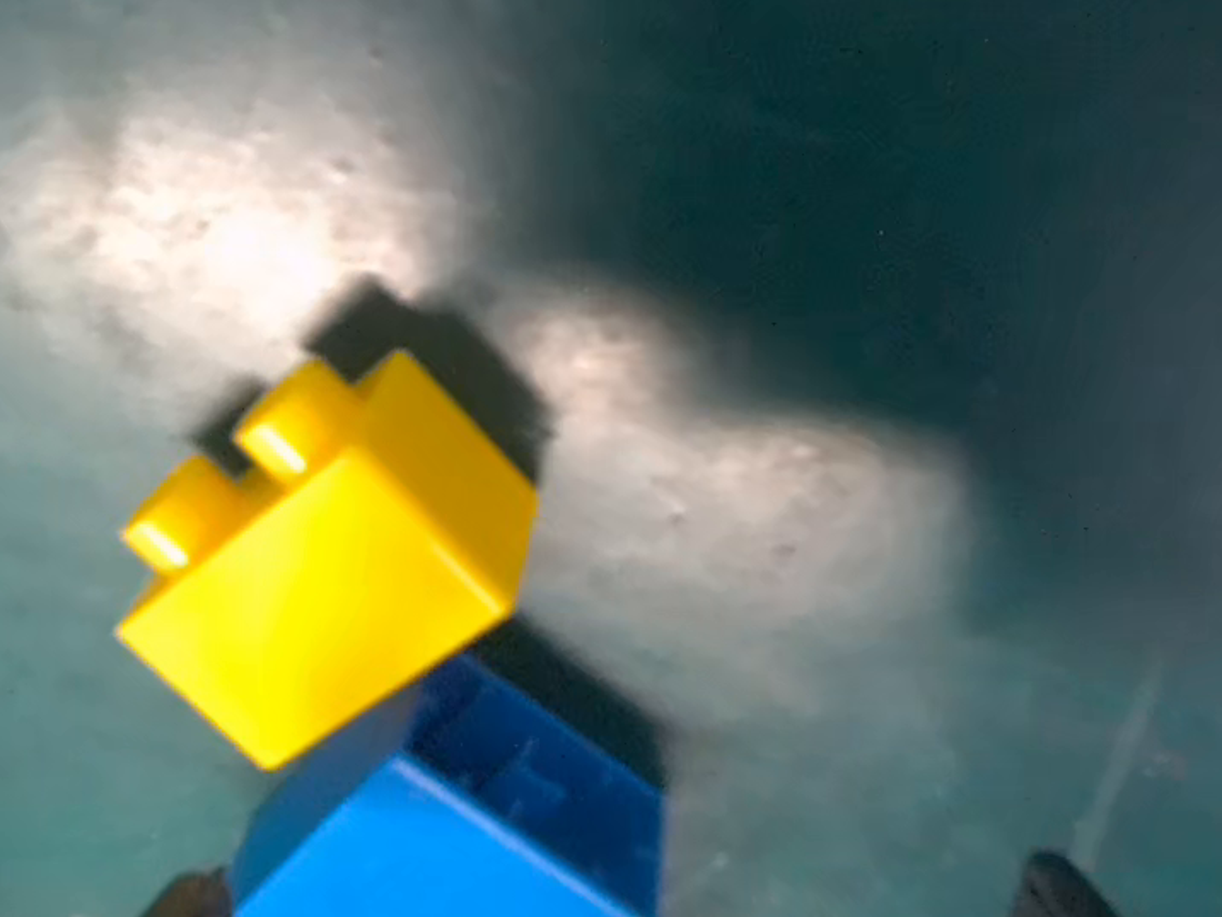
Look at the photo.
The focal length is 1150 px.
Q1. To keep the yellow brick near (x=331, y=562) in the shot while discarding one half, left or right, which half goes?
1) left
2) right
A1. 2)

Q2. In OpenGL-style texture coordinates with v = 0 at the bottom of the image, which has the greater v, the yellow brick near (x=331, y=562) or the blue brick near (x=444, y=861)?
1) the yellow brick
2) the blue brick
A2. 1)

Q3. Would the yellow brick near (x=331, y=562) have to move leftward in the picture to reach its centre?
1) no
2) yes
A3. 1)

